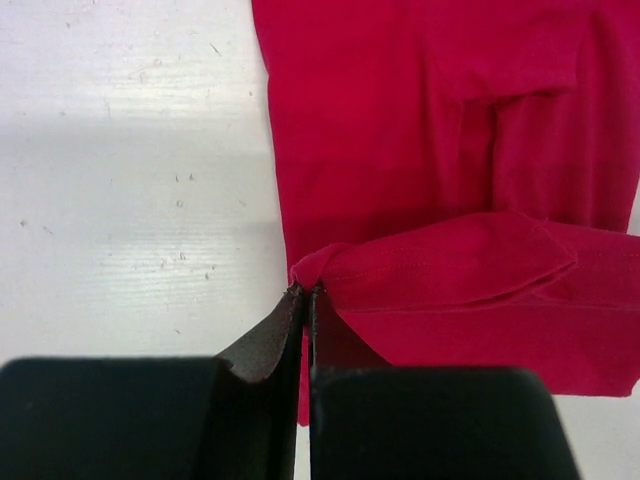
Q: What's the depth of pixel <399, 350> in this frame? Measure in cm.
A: 23.0 centimetres
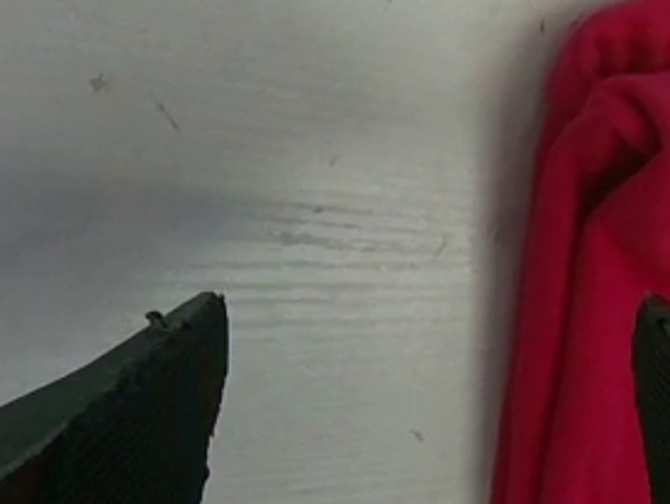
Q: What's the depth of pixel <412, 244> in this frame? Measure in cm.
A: 19.6 centimetres
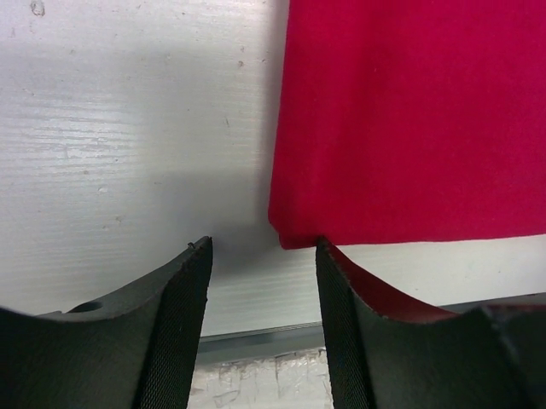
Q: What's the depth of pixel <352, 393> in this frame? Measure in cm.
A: 8.5 centimetres
